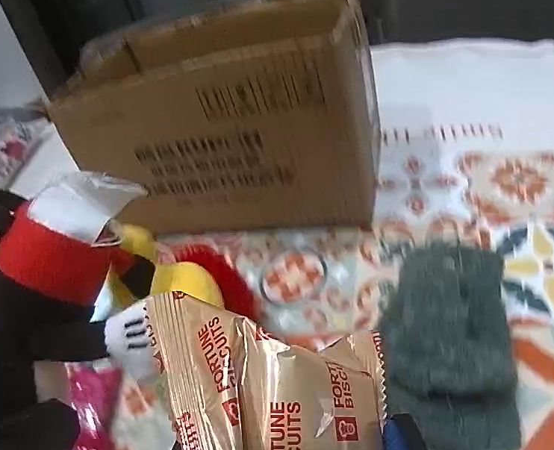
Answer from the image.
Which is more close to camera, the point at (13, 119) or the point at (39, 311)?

point at (39, 311)

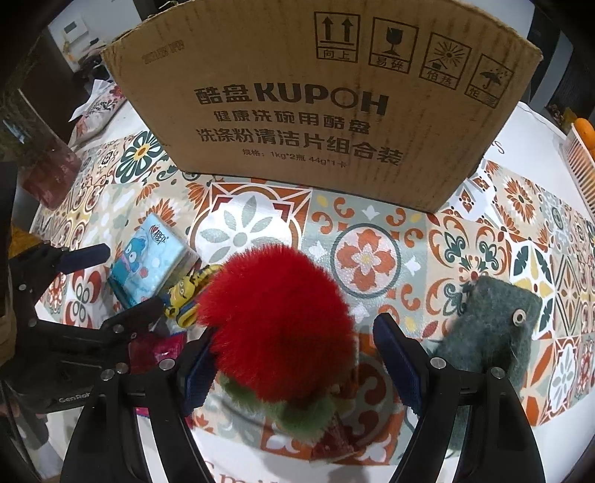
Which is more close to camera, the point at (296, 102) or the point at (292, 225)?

point at (296, 102)

